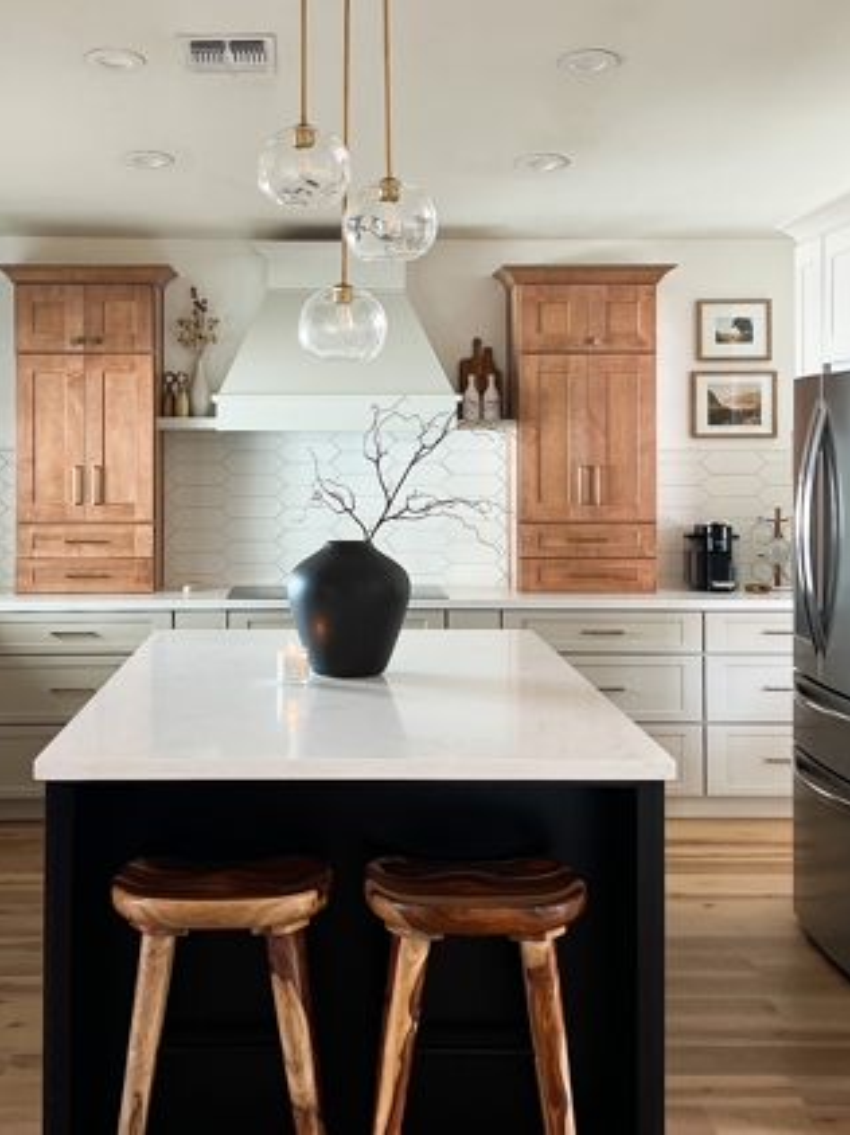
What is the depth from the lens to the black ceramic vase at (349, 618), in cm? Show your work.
Edge pixels: (348, 540), (348, 678)
Physical size across the view: about 32.5 cm
Size in the image = 678 - 540 = 138 px
Focal length: about 1270 px
Distance = focal length * physical size / size in the image = 1270 * 32.5 / 138 = 299.1 cm
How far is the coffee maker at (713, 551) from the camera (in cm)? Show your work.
Edge pixels: (710, 521), (710, 591)
Physical size across the view: about 30.1 cm
Size in the image = 591 - 521 = 70 px
Distance = focal length * physical size / size in the image = 1270 * 30.1 / 70 = 546.1 cm
